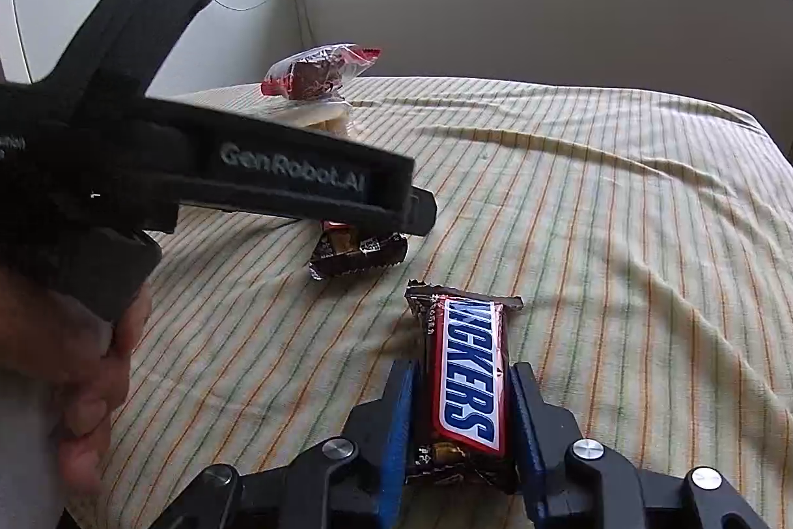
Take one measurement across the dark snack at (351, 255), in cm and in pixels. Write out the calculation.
Physical size ≈ 3.5 cm
Endpoints: (314, 249), (398, 263)
Size in pixels = √((398 - 314)² + (263 - 249)²) = 85 px
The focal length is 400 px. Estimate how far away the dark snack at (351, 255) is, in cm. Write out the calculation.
Distance from the camera = focal length × physical size / size in pixels = 400 × 3.5 / 85 = 16.5 cm
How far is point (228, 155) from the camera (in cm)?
7.1
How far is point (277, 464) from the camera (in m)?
0.106
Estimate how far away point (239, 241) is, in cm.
18.8
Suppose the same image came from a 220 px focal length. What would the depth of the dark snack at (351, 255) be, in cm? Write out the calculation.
Distance from the camera = focal length × physical size / size in pixels = 220 × 3.5 / 85 = 9.1 cm
